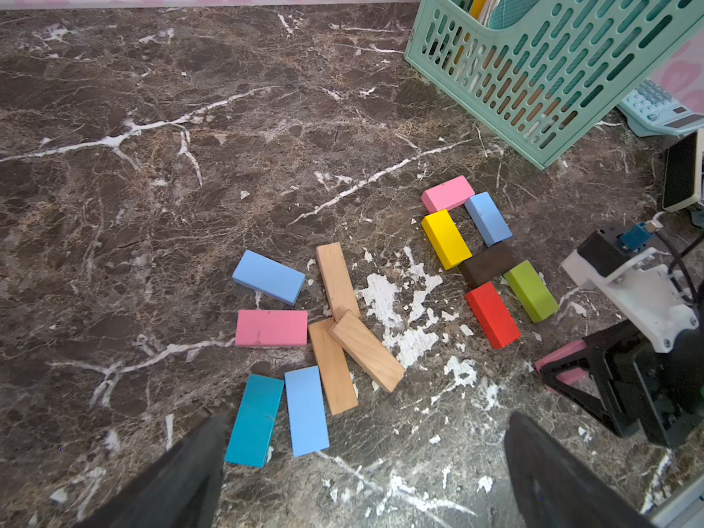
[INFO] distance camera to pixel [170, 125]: 33.9 centimetres
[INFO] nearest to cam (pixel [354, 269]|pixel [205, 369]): Pixel [205, 369]
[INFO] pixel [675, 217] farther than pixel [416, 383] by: 13.3 centimetres
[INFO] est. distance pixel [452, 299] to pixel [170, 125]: 36.0 centimetres
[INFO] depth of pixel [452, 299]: 31.5 centimetres
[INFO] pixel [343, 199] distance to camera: 33.7 centimetres
